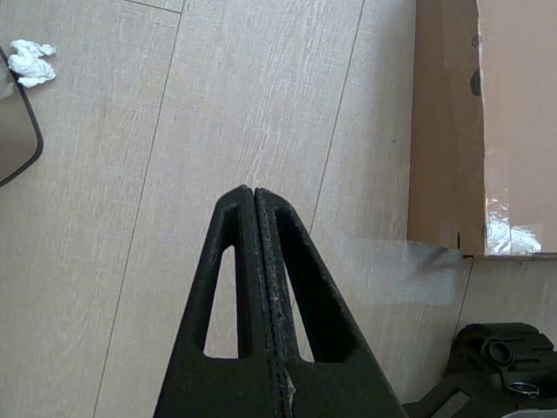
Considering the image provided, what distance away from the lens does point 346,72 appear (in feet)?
2.231

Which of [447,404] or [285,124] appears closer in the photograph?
[447,404]

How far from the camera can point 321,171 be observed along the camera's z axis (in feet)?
2.215

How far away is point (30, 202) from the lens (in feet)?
2.044

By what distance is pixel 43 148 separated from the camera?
24.61 inches

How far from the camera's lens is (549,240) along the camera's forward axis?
516 millimetres

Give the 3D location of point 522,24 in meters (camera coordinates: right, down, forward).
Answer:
(0.235, -0.179, 0.537)

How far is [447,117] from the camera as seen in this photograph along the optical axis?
592mm

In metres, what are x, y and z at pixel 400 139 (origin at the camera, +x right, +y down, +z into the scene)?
(0.155, -0.089, 0.692)

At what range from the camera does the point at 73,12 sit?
0.627m

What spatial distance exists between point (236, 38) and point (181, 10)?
0.258ft

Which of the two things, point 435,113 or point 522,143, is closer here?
point 522,143

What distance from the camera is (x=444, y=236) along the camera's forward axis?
0.590m

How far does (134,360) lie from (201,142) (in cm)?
29.8

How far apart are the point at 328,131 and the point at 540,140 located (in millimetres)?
243

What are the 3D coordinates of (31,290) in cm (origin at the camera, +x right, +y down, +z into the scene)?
(-32.4, 10.6, 62.4)

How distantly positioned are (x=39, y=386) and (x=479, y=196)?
57.2cm

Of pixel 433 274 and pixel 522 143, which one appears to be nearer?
pixel 522 143

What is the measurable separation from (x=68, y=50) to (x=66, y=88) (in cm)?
4.9

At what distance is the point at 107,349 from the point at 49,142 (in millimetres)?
281

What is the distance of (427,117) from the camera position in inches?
25.40
